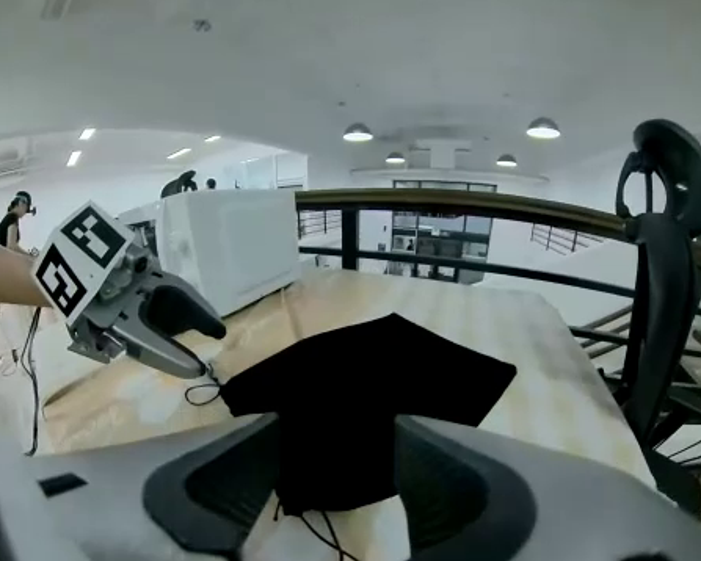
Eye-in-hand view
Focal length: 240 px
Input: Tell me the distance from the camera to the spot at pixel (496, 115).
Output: 4.05 meters.
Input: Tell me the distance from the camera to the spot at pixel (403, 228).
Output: 7.62 meters.
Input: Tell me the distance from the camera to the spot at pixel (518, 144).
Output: 4.87 meters.
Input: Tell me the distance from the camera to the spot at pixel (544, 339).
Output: 0.37 meters.
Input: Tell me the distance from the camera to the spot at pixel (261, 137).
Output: 3.83 meters.
